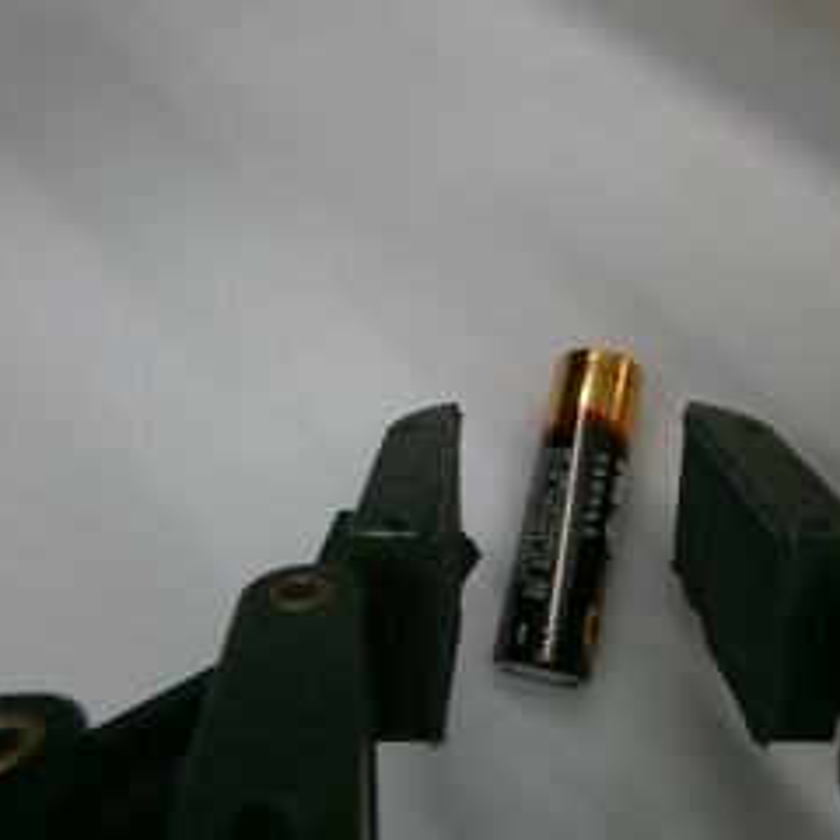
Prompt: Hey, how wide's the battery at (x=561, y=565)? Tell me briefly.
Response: Side to side, the width of the battery at (x=561, y=565) is about 11 mm.

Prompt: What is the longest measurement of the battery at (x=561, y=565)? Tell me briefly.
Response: At its longest, the battery at (x=561, y=565) measures roughly 45 mm.

